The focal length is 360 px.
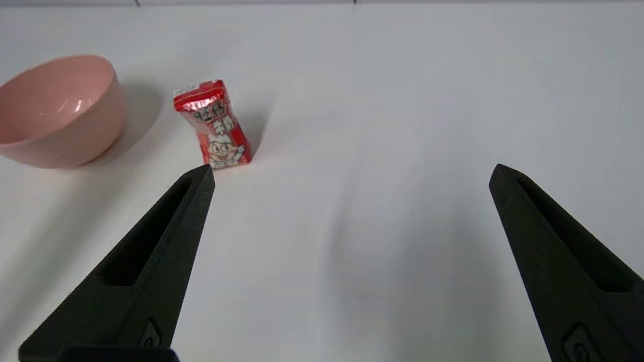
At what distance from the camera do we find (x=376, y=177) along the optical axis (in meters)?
0.33

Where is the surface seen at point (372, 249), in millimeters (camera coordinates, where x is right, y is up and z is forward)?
(40, -54, 287)

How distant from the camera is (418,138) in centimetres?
36.0

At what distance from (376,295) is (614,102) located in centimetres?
30.6

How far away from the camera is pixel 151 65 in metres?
0.52

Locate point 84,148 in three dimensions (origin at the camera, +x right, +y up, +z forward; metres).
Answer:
(-0.235, 0.032, 0.355)

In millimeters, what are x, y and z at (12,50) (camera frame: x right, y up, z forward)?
(-524, 221, 610)

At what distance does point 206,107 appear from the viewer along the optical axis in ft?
1.01

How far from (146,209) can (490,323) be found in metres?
0.31

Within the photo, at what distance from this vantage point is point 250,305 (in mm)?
269

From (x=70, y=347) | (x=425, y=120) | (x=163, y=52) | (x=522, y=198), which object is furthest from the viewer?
(x=163, y=52)

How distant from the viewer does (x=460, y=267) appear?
0.27 metres

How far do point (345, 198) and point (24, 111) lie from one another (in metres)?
0.38

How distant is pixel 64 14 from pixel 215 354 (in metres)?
0.74

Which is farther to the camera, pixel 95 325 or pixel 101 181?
pixel 101 181

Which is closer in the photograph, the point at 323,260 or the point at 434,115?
the point at 323,260

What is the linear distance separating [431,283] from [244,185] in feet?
0.62

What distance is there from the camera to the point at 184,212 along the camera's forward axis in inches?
4.07

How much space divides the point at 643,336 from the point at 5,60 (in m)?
0.81

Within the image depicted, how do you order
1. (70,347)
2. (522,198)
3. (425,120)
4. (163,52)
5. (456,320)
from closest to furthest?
1. (70,347)
2. (522,198)
3. (456,320)
4. (425,120)
5. (163,52)

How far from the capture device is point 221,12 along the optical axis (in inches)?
23.67

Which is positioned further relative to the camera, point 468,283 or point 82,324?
point 468,283

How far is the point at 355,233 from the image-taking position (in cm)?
29.9
